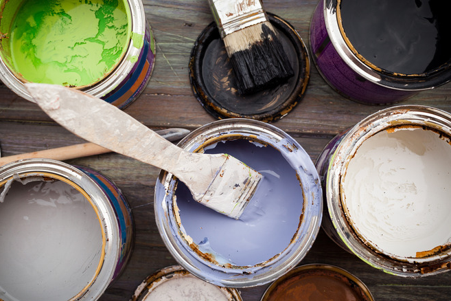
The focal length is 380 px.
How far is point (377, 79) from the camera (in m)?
0.272
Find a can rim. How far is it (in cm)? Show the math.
Location: (296, 242)
Endpoints: (195, 275), (292, 139)
Apparent span = √((292 − 195)² + (275 − 139)²) = 167 px
True span ≈ 11.2 cm
Distance = focal length × true span / apparent span = 380 × 11.2 / 167 = 25.5 cm
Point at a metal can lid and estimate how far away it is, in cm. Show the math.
Location: (224, 81)
Endpoints: (189, 77), (309, 77)
Apparent span = 309 − 189 = 120 px
True span ≈ 10.1 cm
Distance = focal length × true span / apparent span = 380 × 10.1 / 120 = 32.0 cm
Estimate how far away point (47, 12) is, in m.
0.309
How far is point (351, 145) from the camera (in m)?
0.255
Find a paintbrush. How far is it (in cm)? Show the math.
Location: (149, 147)
Endpoints: (25, 85), (250, 196)
Apparent span = √((250 − 25)² + (196 − 85)²) = 251 px
True span ≈ 14.7 cm
Distance = focal length × true span / apparent span = 380 × 14.7 / 251 = 22.3 cm
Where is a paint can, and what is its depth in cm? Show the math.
Location: (261, 218)
Endpoints: (193, 273), (296, 141)
Apparent span = √((296 − 193)² + (273 − 141)²) = 167 px
True span ≈ 11.7 cm
Distance = focal length × true span / apparent span = 380 × 11.7 / 167 = 26.6 cm
